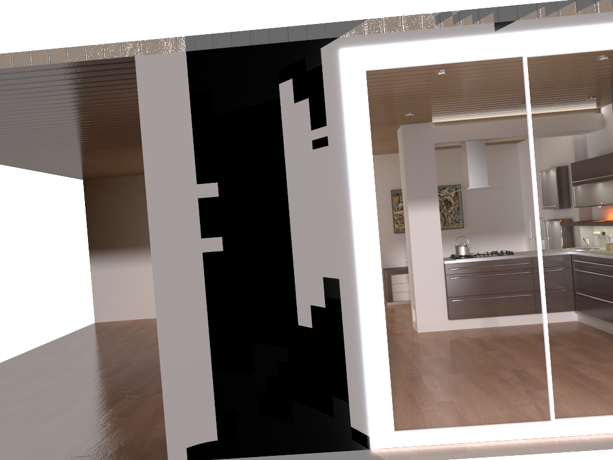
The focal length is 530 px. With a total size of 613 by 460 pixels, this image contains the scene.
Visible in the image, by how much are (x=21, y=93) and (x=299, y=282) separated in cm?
267

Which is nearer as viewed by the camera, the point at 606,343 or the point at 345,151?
the point at 345,151

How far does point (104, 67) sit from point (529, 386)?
164 inches

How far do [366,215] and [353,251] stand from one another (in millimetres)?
254

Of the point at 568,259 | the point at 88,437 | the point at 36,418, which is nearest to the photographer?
the point at 88,437

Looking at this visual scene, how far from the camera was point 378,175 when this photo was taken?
32.2 feet

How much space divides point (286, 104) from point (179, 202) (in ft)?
3.13

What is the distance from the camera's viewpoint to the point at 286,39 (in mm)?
3469

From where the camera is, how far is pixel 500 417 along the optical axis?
12.6 ft

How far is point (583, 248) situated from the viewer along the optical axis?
7110 mm

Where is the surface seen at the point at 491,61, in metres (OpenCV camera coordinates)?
(1.49, -1.36, 4.30)

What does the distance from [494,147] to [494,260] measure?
367 cm

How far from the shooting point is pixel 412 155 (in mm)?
6872

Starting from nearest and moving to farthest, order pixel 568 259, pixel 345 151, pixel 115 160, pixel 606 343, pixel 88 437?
pixel 345 151, pixel 88 437, pixel 606 343, pixel 568 259, pixel 115 160

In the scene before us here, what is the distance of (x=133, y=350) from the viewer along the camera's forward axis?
7234 mm

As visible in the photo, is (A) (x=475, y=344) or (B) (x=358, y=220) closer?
(B) (x=358, y=220)

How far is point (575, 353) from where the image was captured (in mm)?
5350

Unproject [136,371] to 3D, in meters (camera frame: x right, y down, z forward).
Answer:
(-1.94, 1.61, 6.03)

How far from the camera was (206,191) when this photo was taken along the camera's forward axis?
3497 millimetres

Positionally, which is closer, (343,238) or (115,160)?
(343,238)

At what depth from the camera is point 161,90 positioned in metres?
3.50

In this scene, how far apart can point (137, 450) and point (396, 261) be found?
6761 mm

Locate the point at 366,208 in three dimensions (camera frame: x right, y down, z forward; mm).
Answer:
(395, -139, 3483)
